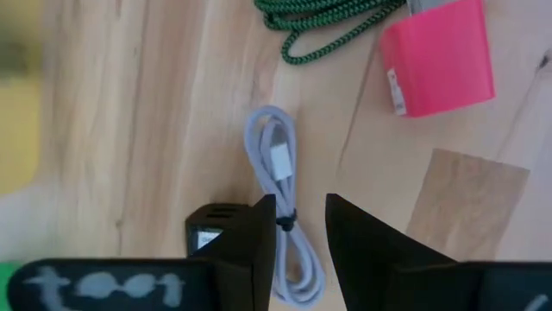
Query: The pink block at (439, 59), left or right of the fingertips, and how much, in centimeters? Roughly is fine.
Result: 5 right
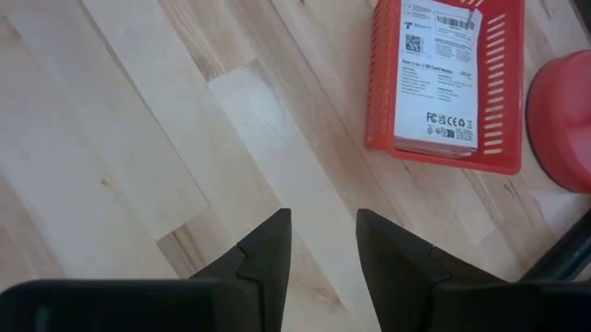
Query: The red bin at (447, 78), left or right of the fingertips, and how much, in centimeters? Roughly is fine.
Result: 11 right
